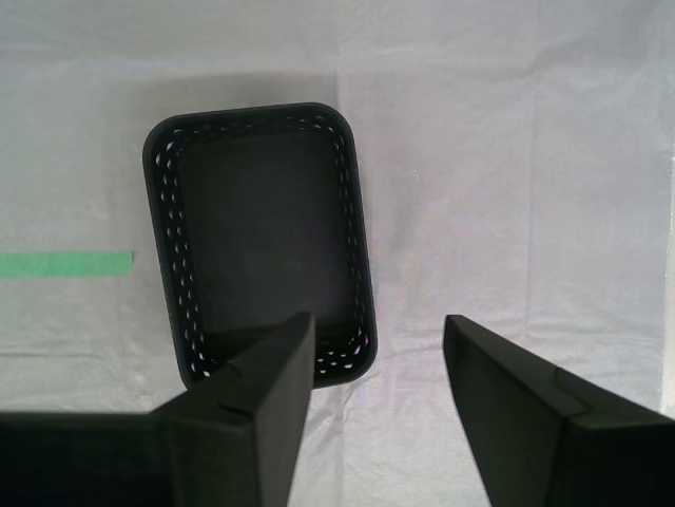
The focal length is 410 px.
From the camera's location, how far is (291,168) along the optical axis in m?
0.321

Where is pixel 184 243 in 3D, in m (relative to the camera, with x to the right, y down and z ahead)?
(-0.118, -0.009, 0.301)

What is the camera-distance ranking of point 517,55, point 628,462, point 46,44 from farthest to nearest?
point 517,55 → point 46,44 → point 628,462

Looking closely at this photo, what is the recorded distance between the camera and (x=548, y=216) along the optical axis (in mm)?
356

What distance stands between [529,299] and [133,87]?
0.365 m

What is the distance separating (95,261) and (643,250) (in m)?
0.469

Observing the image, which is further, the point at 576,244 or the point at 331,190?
the point at 576,244

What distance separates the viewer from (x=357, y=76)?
0.320 meters

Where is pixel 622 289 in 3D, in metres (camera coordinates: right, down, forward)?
(0.256, 0.032, 0.374)

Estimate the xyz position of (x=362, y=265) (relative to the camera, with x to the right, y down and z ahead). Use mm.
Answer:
(12, 7, 284)

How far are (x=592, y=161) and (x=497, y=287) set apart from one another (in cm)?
13.9

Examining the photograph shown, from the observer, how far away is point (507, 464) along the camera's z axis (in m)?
0.074

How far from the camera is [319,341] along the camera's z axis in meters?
0.338

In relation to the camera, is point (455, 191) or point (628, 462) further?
point (455, 191)

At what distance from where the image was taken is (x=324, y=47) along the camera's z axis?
1.032 feet

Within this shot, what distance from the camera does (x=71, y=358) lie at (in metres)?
0.315

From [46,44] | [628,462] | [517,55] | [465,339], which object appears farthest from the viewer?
[517,55]

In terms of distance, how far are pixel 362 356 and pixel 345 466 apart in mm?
124

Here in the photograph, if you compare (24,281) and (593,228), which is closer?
(24,281)

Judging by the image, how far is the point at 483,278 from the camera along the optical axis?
1.160 ft

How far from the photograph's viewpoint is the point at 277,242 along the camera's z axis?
0.325 m

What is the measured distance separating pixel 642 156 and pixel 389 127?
23.3cm

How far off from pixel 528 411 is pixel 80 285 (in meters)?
0.336
